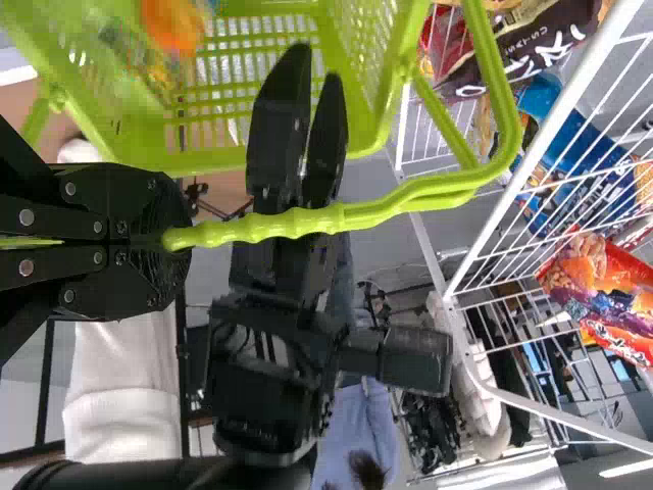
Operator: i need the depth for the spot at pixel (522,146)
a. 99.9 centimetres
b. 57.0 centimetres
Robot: b
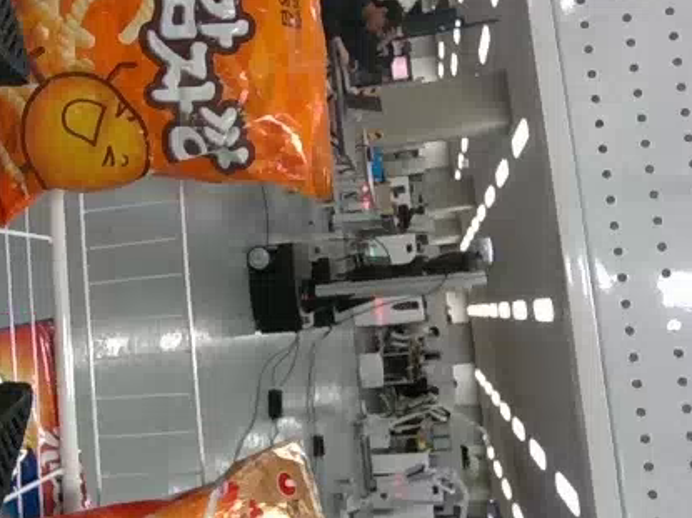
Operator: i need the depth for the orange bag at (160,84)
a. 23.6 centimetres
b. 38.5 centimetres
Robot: b
